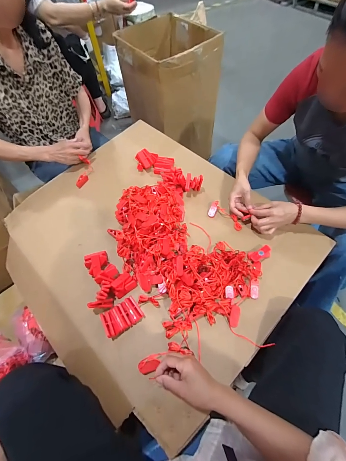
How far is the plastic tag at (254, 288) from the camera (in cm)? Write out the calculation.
Endpoints: (254, 279), (254, 299)
Real size ≈ 5.0 cm
Apparent size = 299 − 279 = 20 px
Focal length ≈ 230 px
Depth = focal length × real size ÷ apparent size = 230 × 5.0 ÷ 20 = 57.5 cm
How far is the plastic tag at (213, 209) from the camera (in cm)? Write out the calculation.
Endpoints: (217, 200), (210, 217)
Real size ≈ 5.5 cm
Apparent size = √((217 − 210)² + (217 − 200)²) = 18 px
Depth = focal length × real size ÷ apparent size = 230 × 5.5 ÷ 18 = 70.3 cm
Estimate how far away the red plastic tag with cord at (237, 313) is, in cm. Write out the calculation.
Endpoints: (232, 305), (272, 346)
Real size ≈ 13.3 cm
Apparent size = √((272 − 232)² + (346 − 305)²) = 57 px
Depth = focal length × real size ÷ apparent size = 230 × 13.3 ÷ 57 = 53.7 cm
